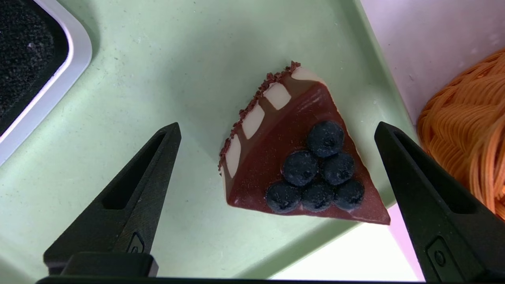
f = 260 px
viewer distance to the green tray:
131 mm
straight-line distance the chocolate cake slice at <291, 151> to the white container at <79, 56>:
103 mm
